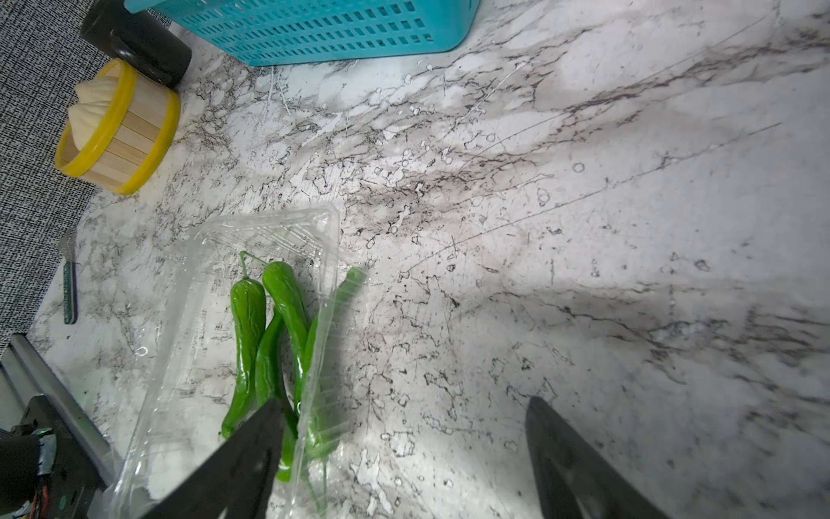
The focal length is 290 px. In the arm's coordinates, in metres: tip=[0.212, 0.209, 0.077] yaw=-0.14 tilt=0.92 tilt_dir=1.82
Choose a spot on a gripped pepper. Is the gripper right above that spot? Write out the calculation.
Gripped pepper: at (246, 290)
Spot straight below the gripper: (461, 401)
Error right in the image ≈ -0.142 m
Error up in the image ≈ 0.061 m
Image right, in the arm's axes = (cos(yaw), sin(yaw)) = (cos(-0.14), sin(-0.14)) = (0.990, -0.140)
Image up, in the arm's axes = (-sin(yaw), cos(yaw)) = (0.140, 0.990)
Move = error right × image right + error up × image up = -0.142 × (0.990, -0.140) + 0.061 × (0.140, 0.990) = (-0.132, 0.080) m
New position = tip + move = (0.212, 0.209) + (-0.132, 0.080) = (0.080, 0.289) m
Length of the move = √((-0.132)² + 0.080²) = 0.154 m
Lined up (within 0.02 m)? 0.154 ≥ 0.02, so no
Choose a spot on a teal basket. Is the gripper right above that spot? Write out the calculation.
Teal basket: at (263, 31)
Spot straight below the gripper: (461, 401)
Error right in the image ≈ -0.148 m
Error up in the image ≈ 0.277 m
Image right, in the arm's axes = (cos(yaw), sin(yaw)) = (cos(-0.14), sin(-0.14)) = (0.990, -0.140)
Image up, in the arm's axes = (-sin(yaw), cos(yaw)) = (0.140, 0.990)
Move = error right × image right + error up × image up = -0.148 × (0.990, -0.140) + 0.277 × (0.140, 0.990) = (-0.108, 0.295) m
New position = tip + move = (0.212, 0.209) + (-0.108, 0.295) = (0.104, 0.504) m
Length of the move = √((-0.108)² + 0.295²) = 0.314 m
Lined up (within 0.02 m)? 0.314 ≥ 0.02, so no
